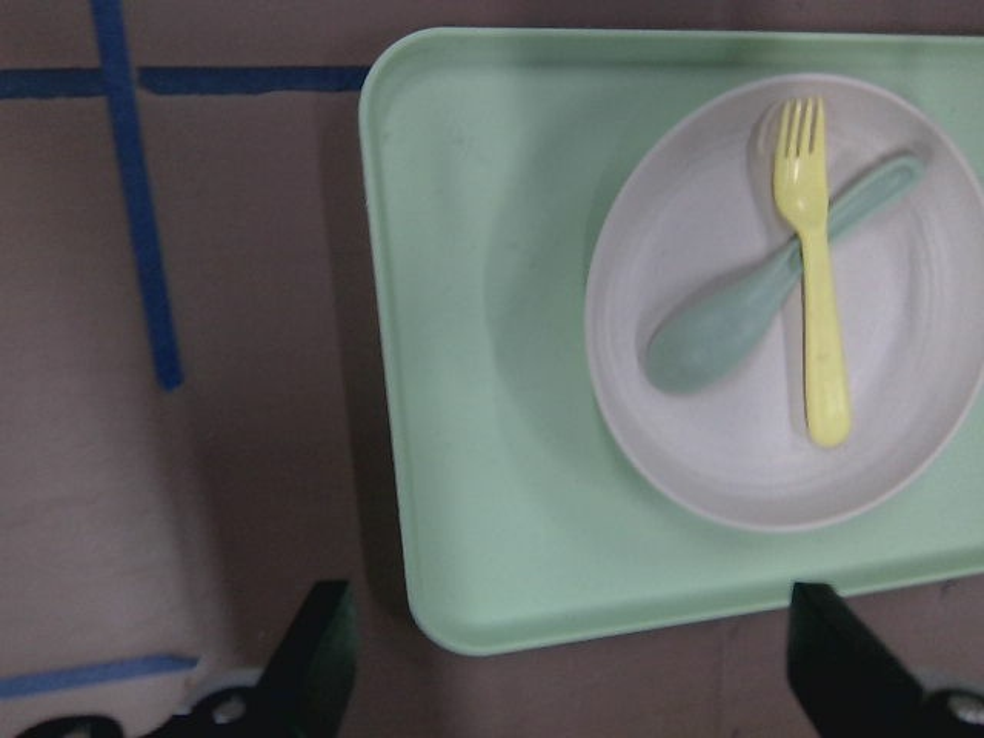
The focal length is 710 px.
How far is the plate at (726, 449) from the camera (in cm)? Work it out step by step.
Real size ≈ 20.3 cm
Edge pixels: (784, 76), (784, 529)
Size in the image = 529 - 76 = 453 px
Distance = focal length · real size / size in the image = 710 · 20.3 / 453 = 31.8 cm
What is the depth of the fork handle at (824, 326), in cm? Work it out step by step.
Real size ≈ 10.3 cm
Edge pixels: (819, 226), (830, 446)
Size in the image = √((830 - 819)² + (446 - 226)²) = 220 px
Distance = focal length · real size / size in the image = 710 · 10.3 / 220 = 33.2 cm
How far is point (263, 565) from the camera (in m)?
0.319
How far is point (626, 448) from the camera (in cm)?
31.6
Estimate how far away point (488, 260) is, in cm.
31.2
